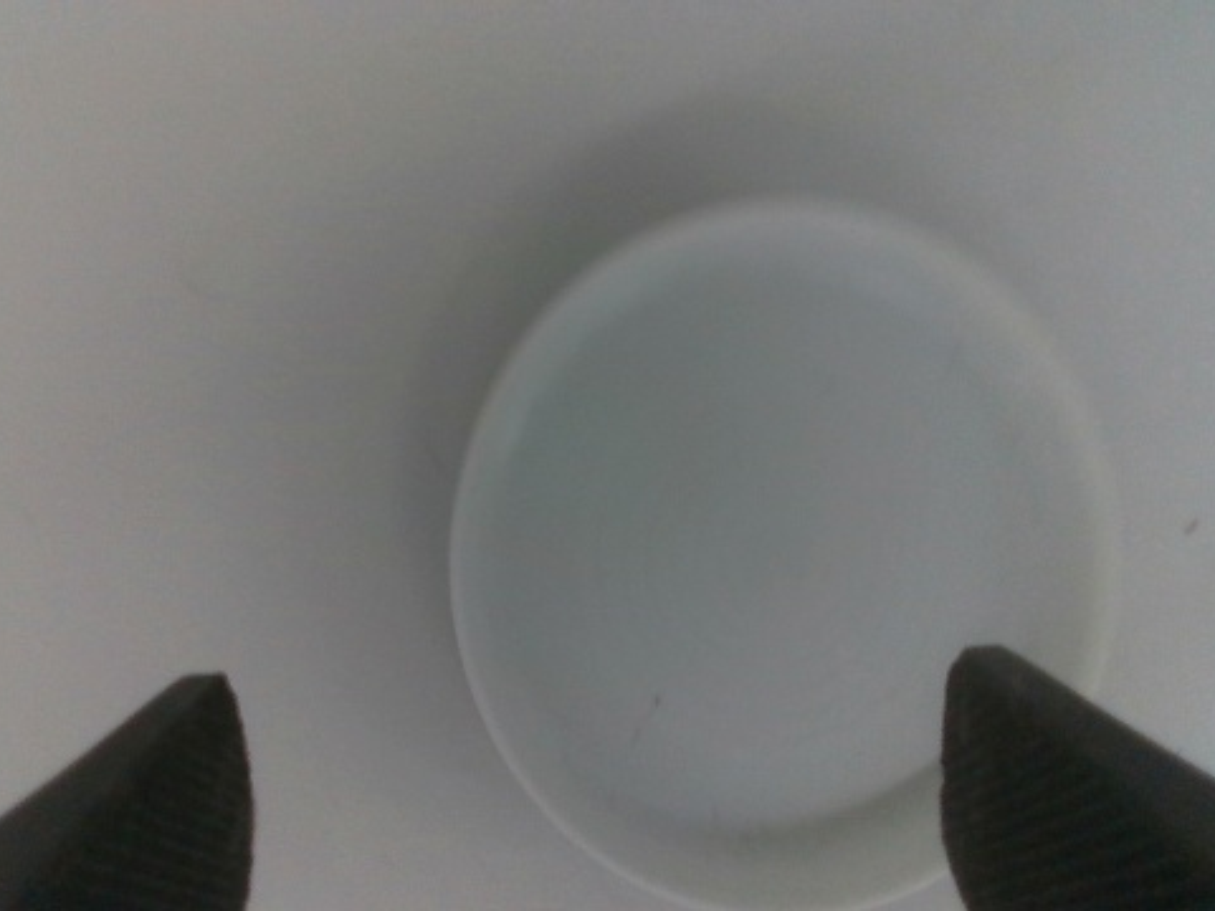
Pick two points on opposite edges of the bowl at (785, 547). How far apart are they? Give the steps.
Physical size ≈ 20.7 cm
Edges: (558, 826), (992, 282)
Apparent size = √((992 − 558)² + (826 − 282)²) = 696 px
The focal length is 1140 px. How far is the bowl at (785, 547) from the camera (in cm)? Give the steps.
Distance = focal length × physical size ÷ apparent size = 1140 × 20.7 ÷ 696 = 33.9 cm
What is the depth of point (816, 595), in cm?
33.1
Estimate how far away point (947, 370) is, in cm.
34.7
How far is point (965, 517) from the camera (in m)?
0.34
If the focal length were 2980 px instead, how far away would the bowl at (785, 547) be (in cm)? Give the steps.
Distance = focal length × physical size ÷ apparent size = 2980 × 20.7 ÷ 696 = 88.6 cm
